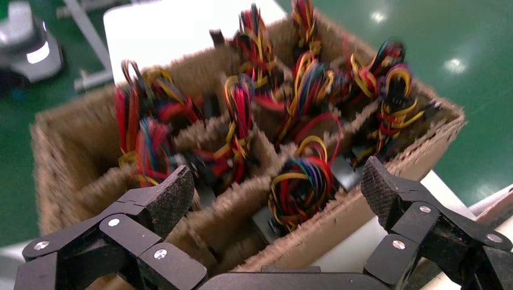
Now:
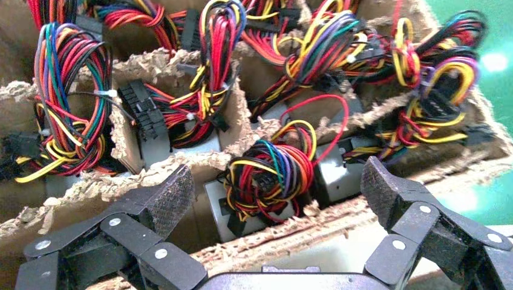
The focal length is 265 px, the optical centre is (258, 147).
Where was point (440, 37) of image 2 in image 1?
[379, 58]
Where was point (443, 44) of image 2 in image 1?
[384, 62]
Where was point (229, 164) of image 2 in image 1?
[270, 184]
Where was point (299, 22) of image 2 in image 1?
[284, 78]
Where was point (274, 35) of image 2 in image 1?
[270, 91]
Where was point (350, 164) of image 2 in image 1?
[357, 167]
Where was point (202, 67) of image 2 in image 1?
[232, 123]
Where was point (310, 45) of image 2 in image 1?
[299, 87]
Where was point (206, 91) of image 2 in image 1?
[238, 139]
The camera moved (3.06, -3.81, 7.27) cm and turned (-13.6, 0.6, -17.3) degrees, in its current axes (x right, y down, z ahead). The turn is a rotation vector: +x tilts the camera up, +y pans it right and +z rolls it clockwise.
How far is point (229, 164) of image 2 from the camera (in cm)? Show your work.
Same point in image 1: (270, 184)
Lens distortion: small
Without the rotation = (270, 184) rotated by (13.6, -0.6, 17.3) degrees = (265, 123)
Shift in y = 123 - 164 = -41 px
Pixels from centre = 123 - 147 = -24 px
Depth = (focal length × move down - pixels from centre × move ahead) / shift = (265 × (-3.81) - (-24) × 7.27) / (-41) = (-1009.65 - (-174.48)) / (-41) = -835.17 / (-41) = 20.4 cm
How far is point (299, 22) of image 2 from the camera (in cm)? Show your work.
Same point in image 1: (284, 78)
Lens distortion: small
Without the rotation = (284, 78) rotated by (13.6, -0.6, 17.3) degrees = (315, 18)
Shift in x = 315 - 299 = 16 px
Pixels from centre = 315 - 258 = 57 px
Depth = (focal length × move right - pixels from centre × move ahead) / shift = (265 × 3.06 - 57 × 7.27) / 16 = (810.9 - 414.39) / 16 = 396.51 / 16 = 24.8 cm
